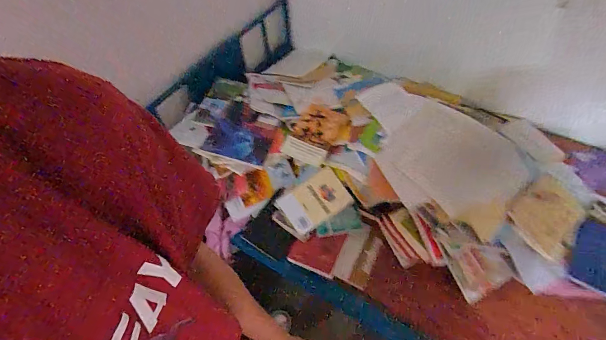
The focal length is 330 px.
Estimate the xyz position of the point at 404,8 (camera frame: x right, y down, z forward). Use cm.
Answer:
(30.8, -48.8, 101.1)

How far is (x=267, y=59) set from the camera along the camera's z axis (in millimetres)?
1598

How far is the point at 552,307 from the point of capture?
846mm

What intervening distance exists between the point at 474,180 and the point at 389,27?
58.8cm

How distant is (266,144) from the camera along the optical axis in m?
1.08

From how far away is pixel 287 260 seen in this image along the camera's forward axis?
3.338 ft

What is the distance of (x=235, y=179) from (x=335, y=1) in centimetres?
68.6

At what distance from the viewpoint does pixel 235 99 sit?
1.15 m

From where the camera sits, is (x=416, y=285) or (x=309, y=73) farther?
(x=309, y=73)

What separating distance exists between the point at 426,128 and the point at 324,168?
1.066 ft

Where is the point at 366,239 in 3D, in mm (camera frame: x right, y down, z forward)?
(194, 215, 1025)

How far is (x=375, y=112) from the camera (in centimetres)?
104.3

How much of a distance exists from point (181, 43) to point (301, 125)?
443mm

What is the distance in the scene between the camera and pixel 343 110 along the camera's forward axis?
1094 mm

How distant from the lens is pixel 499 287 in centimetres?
87.5

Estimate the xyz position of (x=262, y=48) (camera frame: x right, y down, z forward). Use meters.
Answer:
(-0.190, -0.570, 1.565)

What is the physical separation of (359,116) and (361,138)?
8.7 cm

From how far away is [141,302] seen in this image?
261 millimetres

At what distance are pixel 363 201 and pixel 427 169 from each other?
0.694ft

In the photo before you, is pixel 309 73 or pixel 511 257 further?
pixel 309 73

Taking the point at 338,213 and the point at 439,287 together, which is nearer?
the point at 439,287
